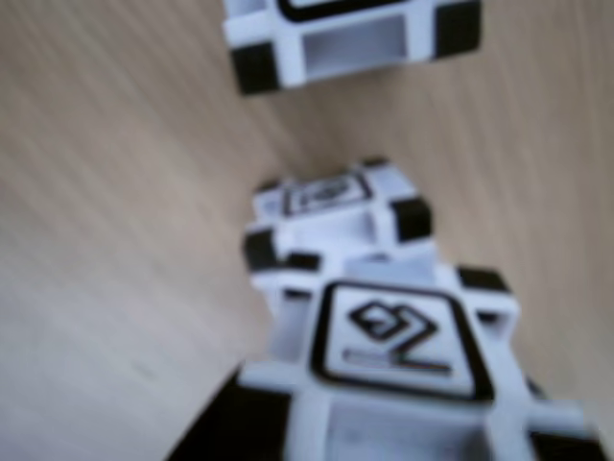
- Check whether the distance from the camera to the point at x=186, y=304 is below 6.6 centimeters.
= no
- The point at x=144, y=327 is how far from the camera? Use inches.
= 5.0
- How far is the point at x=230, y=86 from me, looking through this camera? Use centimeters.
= 8.8
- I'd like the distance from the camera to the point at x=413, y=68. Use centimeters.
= 9.8
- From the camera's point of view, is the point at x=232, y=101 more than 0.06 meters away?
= yes
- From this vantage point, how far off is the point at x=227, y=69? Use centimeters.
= 8.5
